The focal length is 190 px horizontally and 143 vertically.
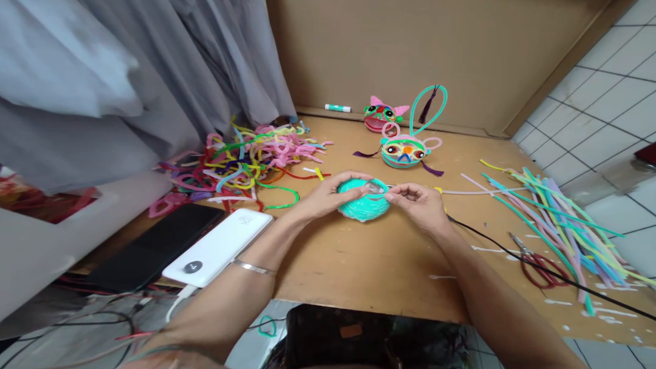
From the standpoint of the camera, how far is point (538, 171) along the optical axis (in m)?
0.46

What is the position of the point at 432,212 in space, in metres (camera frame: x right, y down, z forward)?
(0.146, 0.052, 0.243)

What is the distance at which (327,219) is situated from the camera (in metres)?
0.36

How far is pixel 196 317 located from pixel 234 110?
0.55m

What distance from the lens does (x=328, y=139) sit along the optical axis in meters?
0.62

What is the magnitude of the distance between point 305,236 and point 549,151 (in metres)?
0.76

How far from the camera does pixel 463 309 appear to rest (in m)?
0.21

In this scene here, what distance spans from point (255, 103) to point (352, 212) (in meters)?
0.41

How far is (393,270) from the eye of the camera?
271 mm

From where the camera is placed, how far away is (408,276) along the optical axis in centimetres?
26.0

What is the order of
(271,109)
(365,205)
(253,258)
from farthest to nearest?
(271,109) → (365,205) → (253,258)

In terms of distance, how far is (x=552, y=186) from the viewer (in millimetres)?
364

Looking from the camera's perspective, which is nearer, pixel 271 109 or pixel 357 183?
pixel 357 183

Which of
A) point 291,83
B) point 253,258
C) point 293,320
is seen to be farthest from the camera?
point 291,83

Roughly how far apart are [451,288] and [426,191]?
0.20 meters

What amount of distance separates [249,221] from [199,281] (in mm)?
118

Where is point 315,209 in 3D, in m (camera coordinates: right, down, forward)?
(-0.016, 0.048, 0.274)

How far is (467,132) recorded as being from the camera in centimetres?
66.5

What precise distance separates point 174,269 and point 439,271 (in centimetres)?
37.5

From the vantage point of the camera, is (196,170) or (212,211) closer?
(212,211)

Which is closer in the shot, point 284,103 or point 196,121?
point 196,121

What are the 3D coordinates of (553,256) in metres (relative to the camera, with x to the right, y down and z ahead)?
(0.407, 0.171, 0.262)

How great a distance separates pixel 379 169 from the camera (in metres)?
0.50
